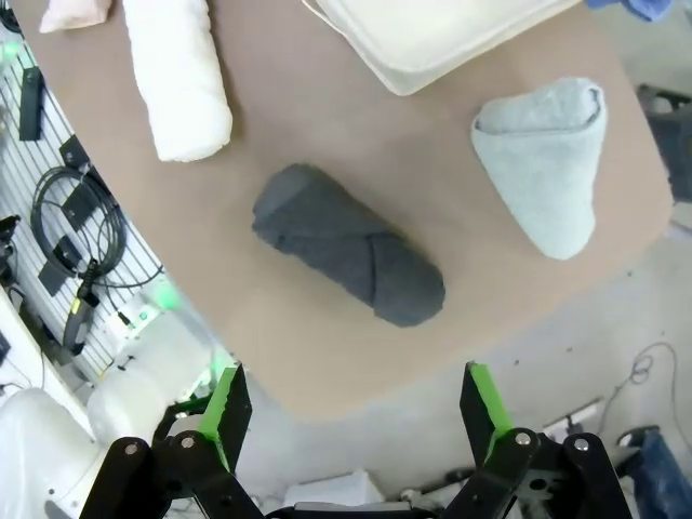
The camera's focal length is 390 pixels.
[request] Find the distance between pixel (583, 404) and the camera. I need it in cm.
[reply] Roughly 154.1 centimetres.
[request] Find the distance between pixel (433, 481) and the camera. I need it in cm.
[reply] Roughly 180.7 centimetres.
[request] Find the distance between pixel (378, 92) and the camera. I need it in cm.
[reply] Roughly 37.0 centimetres.
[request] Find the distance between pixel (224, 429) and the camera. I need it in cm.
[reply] Roughly 10.7 centimetres.
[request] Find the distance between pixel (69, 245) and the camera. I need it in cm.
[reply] Roughly 63.3 centimetres.
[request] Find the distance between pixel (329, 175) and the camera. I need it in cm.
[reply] Roughly 40.2 centimetres.
